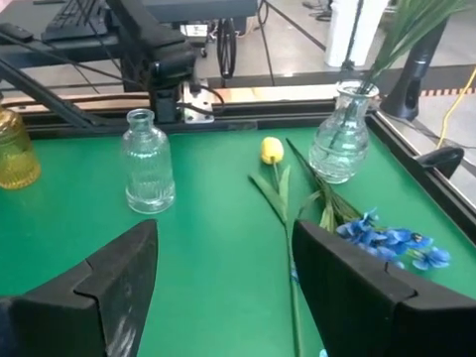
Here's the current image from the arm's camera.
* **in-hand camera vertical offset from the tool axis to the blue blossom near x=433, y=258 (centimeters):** down 13.9
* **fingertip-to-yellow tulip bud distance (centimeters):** 39.5
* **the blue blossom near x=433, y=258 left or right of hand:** right
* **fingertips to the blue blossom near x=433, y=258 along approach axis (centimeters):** 18.9
